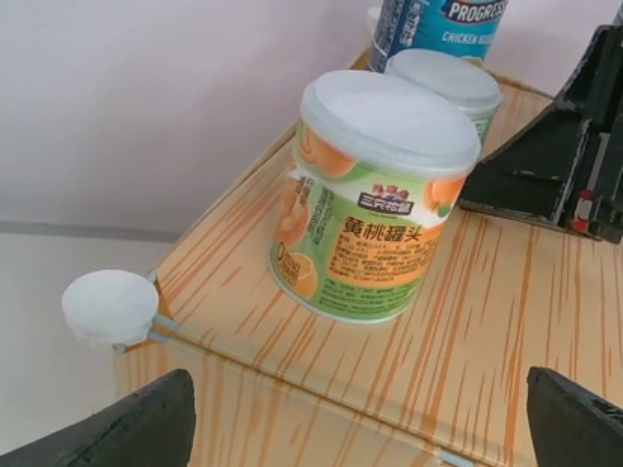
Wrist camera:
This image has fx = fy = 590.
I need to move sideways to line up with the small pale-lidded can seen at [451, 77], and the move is 5.0 cm right.
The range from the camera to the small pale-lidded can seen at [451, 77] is 32.4 cm.
